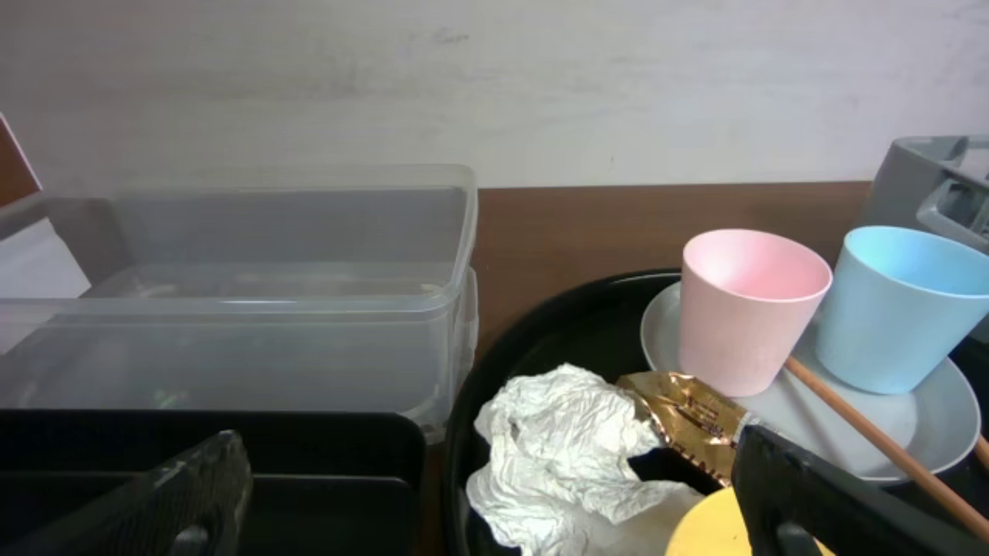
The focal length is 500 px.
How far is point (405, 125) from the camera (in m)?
0.577
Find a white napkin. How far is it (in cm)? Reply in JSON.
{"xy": [558, 493], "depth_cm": 24.0}
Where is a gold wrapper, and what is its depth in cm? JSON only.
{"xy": [699, 419], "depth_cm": 26.4}
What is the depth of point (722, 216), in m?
0.545
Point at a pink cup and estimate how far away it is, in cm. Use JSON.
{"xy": [757, 278], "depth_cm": 30.6}
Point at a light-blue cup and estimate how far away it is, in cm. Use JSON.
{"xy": [904, 303], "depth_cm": 26.6}
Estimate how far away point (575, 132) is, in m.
0.585
